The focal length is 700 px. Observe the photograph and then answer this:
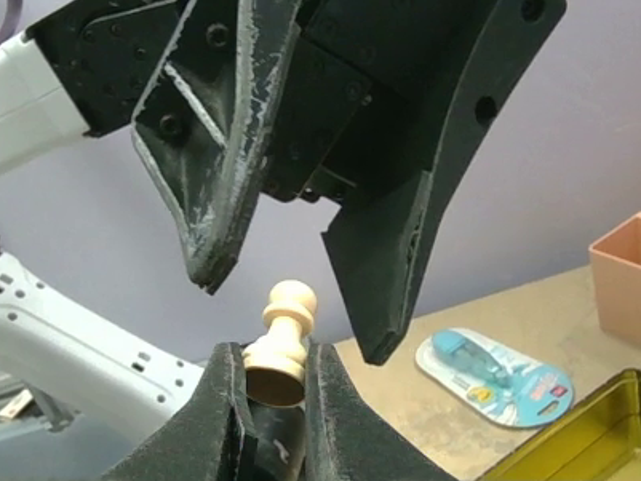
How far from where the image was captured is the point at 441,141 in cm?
19.3

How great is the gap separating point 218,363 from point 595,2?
0.639 metres

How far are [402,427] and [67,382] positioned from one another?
0.305m

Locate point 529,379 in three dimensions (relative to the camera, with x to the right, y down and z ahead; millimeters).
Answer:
(185, 124, 617)

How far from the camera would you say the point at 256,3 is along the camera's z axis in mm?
174

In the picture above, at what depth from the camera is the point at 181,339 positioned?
78.7 cm

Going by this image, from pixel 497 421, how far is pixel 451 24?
17.47 inches

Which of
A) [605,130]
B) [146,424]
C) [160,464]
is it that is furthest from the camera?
[605,130]

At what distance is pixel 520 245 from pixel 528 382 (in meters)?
0.195

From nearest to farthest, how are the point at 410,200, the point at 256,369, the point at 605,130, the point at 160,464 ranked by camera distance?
the point at 160,464 → the point at 256,369 → the point at 410,200 → the point at 605,130

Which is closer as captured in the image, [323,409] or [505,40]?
[323,409]

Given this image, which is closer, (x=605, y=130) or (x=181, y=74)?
(x=181, y=74)

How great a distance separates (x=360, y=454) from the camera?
0.278 feet

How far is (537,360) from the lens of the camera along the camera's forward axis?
640mm

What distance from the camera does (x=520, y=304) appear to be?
721 millimetres

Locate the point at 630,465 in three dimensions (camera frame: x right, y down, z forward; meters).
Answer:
(0.240, 0.175, 0.538)

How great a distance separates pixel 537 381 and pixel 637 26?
0.343 metres

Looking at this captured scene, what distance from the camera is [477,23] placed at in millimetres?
208

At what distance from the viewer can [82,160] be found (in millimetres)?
674

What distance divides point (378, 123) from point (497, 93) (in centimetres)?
4.1

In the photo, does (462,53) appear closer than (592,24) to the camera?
Yes

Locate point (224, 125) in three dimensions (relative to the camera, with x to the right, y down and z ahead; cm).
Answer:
(-2.5, -2.9, 18.1)

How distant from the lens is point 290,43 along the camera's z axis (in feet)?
0.580
